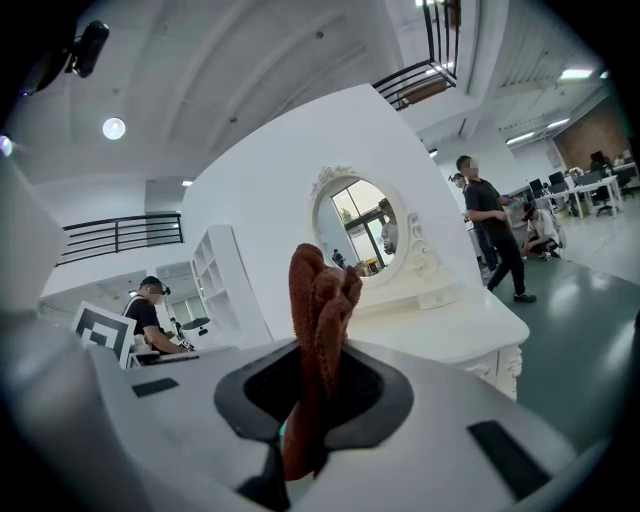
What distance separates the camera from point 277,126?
96.5 centimetres

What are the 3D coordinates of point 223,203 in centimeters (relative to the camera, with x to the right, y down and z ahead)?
(-109.8, -61.9, 149.3)

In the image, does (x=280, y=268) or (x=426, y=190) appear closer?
(x=426, y=190)

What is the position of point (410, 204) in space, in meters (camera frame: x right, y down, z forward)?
(0.414, -0.246, 0.615)

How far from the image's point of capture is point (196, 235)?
2108 mm

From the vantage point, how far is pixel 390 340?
1.626 ft

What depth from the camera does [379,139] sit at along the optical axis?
63.5 centimetres

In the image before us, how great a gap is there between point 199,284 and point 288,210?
1.69 metres

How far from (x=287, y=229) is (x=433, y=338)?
98.5 cm

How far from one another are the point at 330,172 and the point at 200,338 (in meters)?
2.73

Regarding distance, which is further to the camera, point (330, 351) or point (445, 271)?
point (445, 271)

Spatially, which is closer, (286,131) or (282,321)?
(286,131)

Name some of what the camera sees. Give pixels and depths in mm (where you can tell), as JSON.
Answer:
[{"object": "cloth", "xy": [321, 299], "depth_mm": 95}, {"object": "mirror", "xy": [361, 229]}]

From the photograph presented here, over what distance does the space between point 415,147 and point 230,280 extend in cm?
163.6

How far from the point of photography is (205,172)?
1.76 m

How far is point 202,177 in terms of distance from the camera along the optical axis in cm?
183.6

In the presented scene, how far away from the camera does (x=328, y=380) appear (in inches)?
2.98

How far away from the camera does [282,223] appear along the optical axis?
104.4cm
